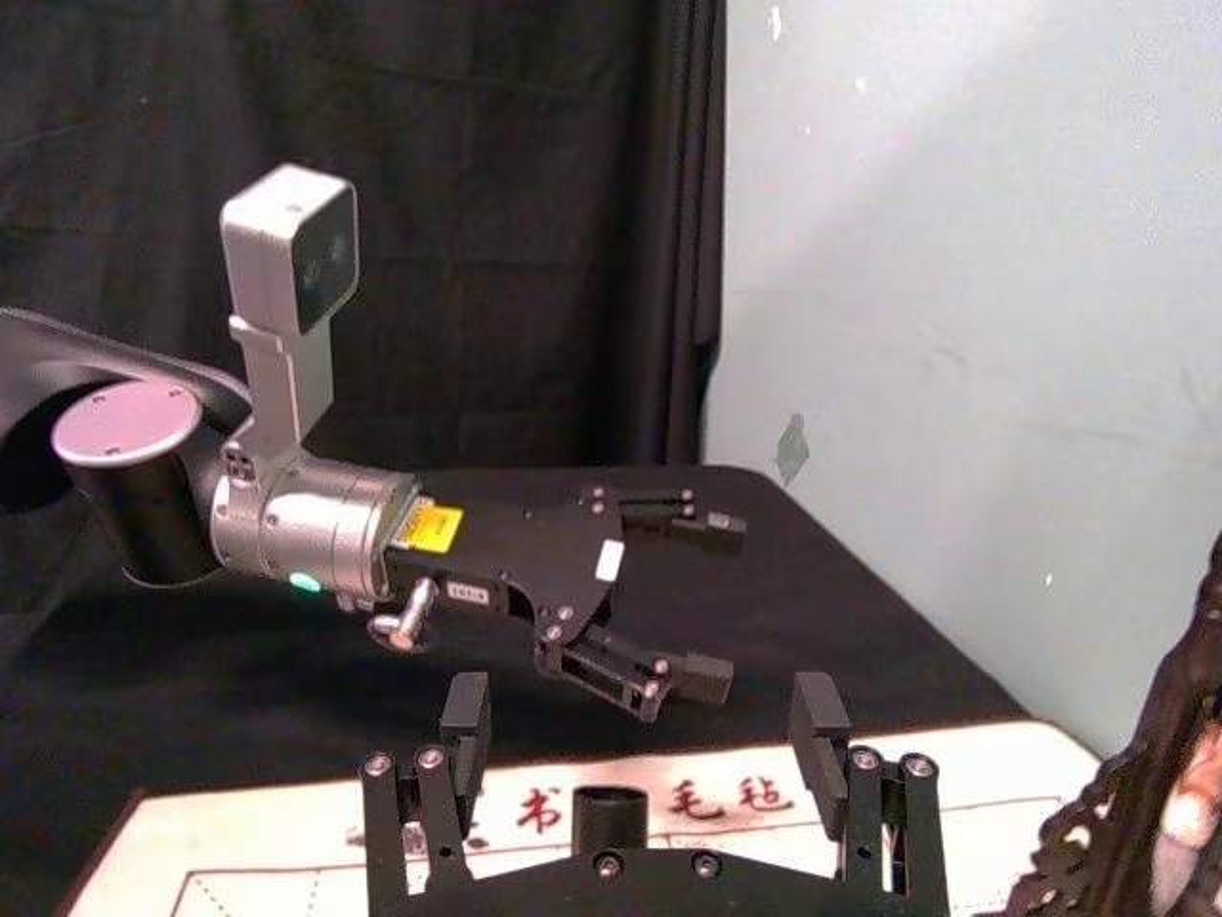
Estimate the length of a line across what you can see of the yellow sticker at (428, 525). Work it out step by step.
True size: about 2.2 cm
Opposite edges: (408, 519), (456, 535)
Size in pixels = sqrt((456 - 408)^2 + (535 - 519)^2) = 51 px
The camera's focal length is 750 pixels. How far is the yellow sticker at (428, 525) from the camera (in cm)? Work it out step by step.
Depth = focal length * true size / size in pixels = 750 * 2.2 / 51 = 32.4 cm
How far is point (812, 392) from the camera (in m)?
0.728
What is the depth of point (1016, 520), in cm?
46.8
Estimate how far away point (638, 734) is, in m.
0.411
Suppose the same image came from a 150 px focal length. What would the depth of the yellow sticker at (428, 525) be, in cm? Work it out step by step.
Depth = focal length * true size / size in pixels = 150 * 2.2 / 51 = 6.5 cm
